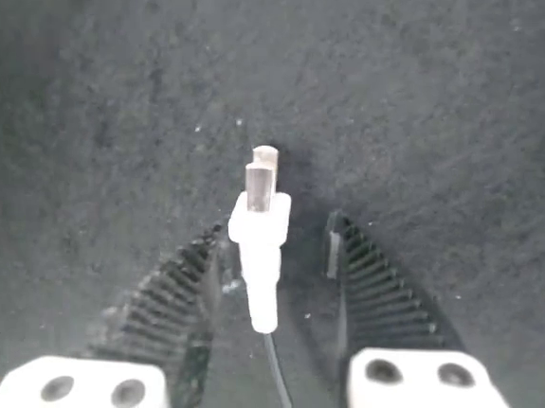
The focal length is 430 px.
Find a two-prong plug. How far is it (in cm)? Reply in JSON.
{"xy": [260, 218], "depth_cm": 10.7}
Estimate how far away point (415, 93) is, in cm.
11.1
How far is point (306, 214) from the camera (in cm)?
12.4
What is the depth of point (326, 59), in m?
0.107
